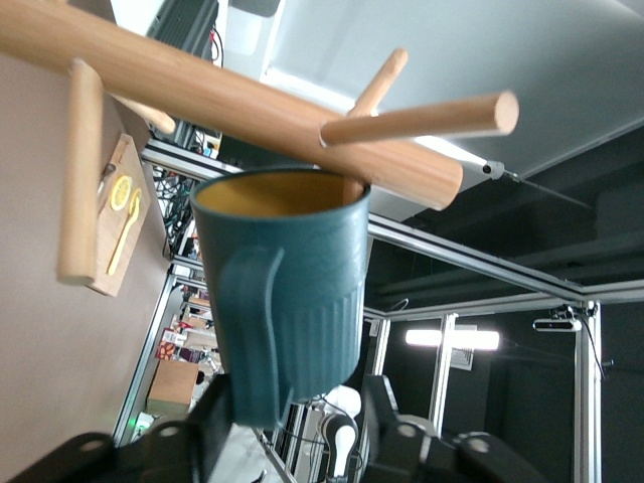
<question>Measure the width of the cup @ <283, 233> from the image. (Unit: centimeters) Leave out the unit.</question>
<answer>5.5</answer>
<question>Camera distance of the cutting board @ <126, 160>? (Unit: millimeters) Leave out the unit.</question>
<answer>651</answer>
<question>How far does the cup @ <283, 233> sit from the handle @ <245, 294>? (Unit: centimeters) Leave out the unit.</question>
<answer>2.1</answer>
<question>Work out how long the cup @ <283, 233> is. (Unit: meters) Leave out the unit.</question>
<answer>0.097</answer>
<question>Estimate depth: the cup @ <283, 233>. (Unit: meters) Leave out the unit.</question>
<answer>0.119</answer>
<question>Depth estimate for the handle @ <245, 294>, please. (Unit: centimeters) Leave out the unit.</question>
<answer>11.5</answer>
